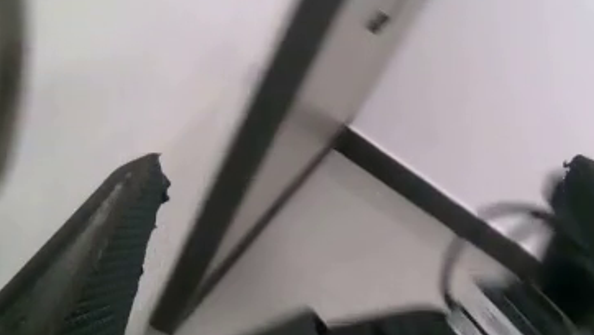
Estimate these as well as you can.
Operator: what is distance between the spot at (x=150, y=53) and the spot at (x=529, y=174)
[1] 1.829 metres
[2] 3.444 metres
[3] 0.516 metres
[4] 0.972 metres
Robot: [4]
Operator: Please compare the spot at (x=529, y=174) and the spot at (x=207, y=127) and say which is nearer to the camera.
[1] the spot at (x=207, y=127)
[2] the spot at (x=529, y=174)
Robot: [1]
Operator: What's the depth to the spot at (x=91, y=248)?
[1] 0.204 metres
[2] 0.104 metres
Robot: [2]
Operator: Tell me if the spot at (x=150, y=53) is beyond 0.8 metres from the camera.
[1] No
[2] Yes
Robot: [1]
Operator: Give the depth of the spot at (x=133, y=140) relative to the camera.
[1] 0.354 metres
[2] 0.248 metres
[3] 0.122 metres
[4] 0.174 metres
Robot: [1]
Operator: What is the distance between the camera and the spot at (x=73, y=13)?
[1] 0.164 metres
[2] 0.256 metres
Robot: [2]
